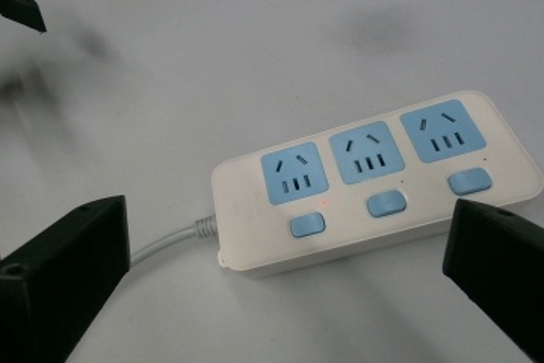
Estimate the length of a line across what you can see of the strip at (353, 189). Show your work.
Real span ≈ 18.1 cm
Endpoints: (200, 235), (518, 141)
Span in the image = √((518 − 200)² + (235 − 141)²) = 332 px
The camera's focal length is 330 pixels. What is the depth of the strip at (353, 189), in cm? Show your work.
Distance from the camera = focal length × real span ÷ span in the image = 330 × 18.1 ÷ 332 = 18.0 cm
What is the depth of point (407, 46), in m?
0.246
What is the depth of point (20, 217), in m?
0.274
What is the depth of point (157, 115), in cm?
28.2
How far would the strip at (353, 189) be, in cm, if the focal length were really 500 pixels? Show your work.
Distance from the camera = focal length × real span ÷ span in the image = 500 × 18.1 ÷ 332 = 27.3 cm
